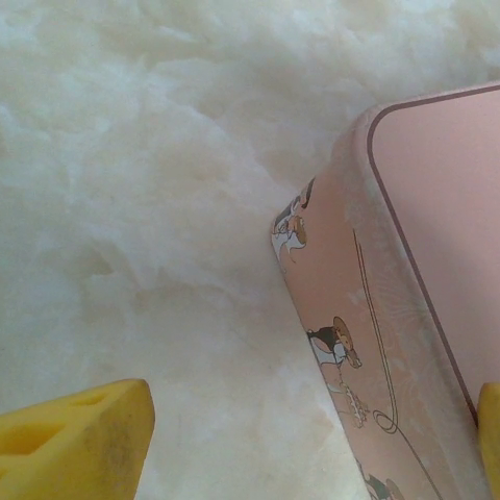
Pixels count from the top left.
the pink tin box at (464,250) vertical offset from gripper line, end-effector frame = Up by 2.7 centimeters
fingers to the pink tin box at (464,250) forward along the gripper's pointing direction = 2.5 centimeters
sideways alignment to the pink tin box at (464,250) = Right by 3.8 centimeters
